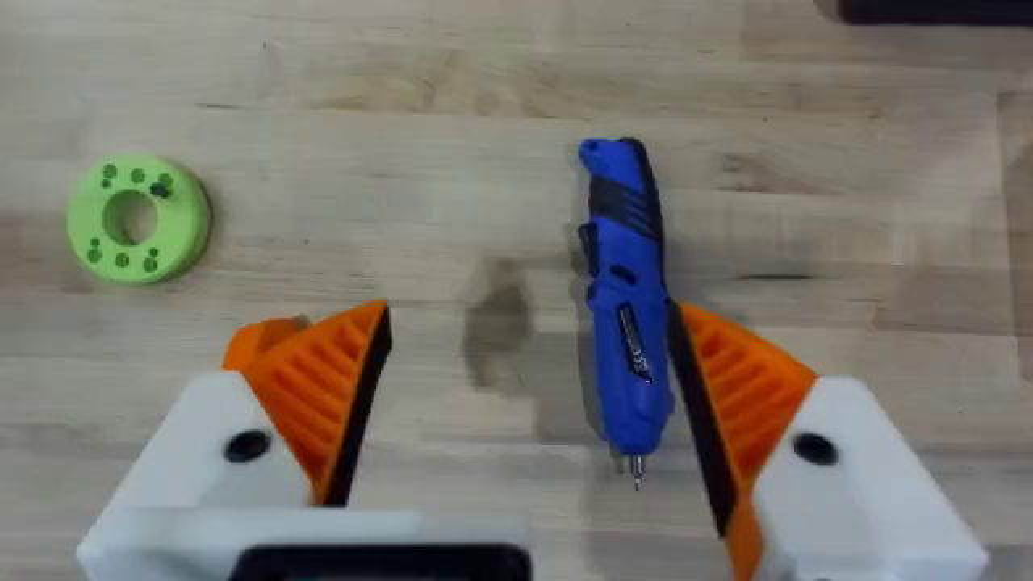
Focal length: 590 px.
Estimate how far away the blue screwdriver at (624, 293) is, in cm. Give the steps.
Real size: about 23.5 cm
Endpoints: (614, 140), (638, 488)
Size in pixels = sqrt((638 - 614)^2 + (488 - 140)^2) = 349 px
Distance = focal length * real size / size in pixels = 590 * 23.5 / 349 = 39.7 cm
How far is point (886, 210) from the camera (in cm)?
41.8
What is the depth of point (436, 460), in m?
0.41
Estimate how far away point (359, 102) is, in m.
0.42
